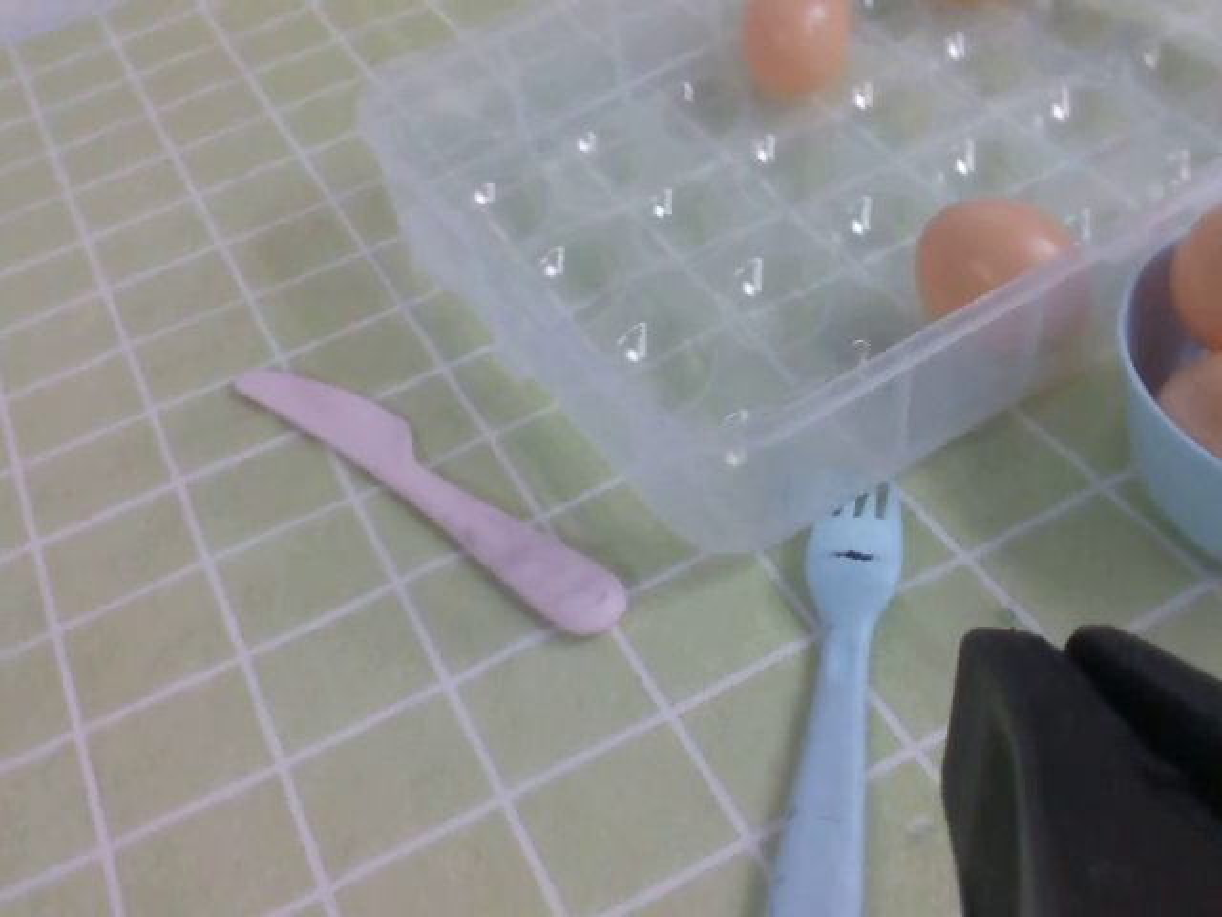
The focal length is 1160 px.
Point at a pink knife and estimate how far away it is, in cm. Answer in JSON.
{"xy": [558, 581], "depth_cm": 33.0}
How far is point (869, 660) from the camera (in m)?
0.308
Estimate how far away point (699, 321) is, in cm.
40.2
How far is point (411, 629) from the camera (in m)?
0.335
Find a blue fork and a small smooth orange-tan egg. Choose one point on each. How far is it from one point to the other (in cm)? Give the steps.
Blue fork: pixel (854, 549), depth ≈ 31.8 cm
Small smooth orange-tan egg: pixel (1194, 297), depth ≈ 31.2 cm
Offset across the image ≈ 11.2 cm
Depth offset = 31.8 - 31.2 = 0.6 cm
Straight-line distance = sqrt(offset across the image^2 + depth offset^2) = sqrt(11.2^2 + 0.6^2) = 11.2 cm
